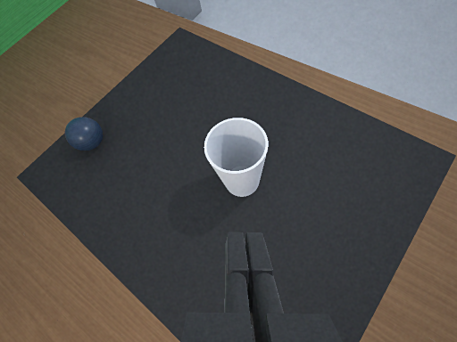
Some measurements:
fingertips to the ball (mm): 393
sideways offset of the spot at pixel (122, 158) from fingertips (mm; positive means right): -187
left or right from the fingertips to the spot at pixel (371, 174): right
